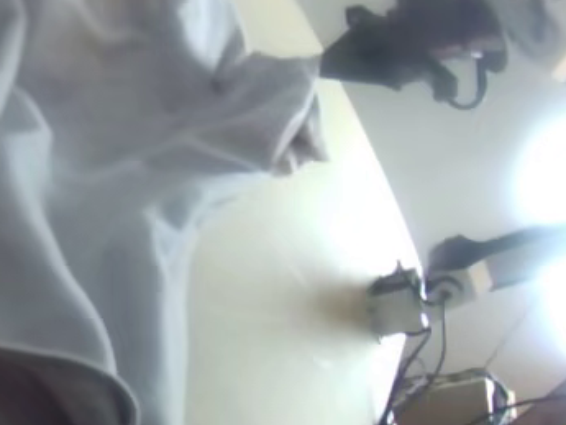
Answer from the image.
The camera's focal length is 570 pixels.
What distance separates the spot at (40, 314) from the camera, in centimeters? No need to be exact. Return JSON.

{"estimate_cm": 12}

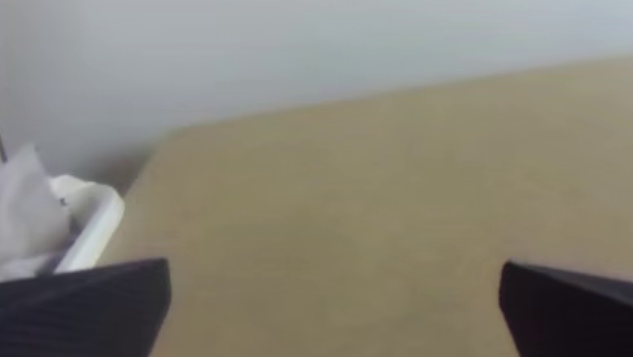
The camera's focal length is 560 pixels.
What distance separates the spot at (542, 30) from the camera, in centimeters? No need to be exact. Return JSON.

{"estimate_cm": 62}

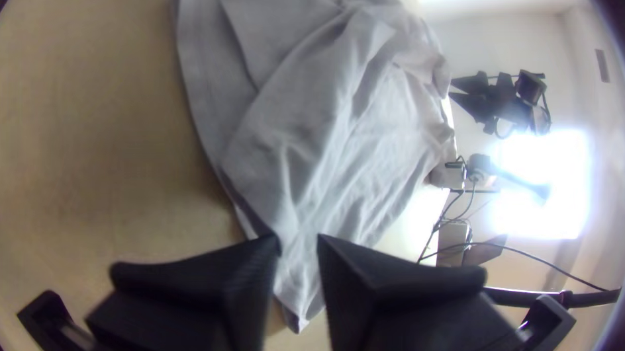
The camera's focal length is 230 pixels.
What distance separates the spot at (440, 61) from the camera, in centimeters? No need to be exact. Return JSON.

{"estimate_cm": 35}

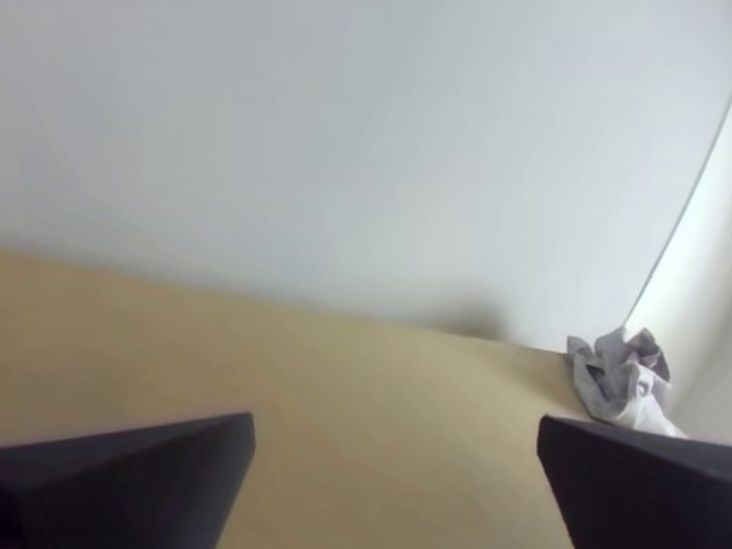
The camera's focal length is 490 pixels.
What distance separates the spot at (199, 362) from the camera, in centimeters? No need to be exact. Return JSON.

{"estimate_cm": 40}

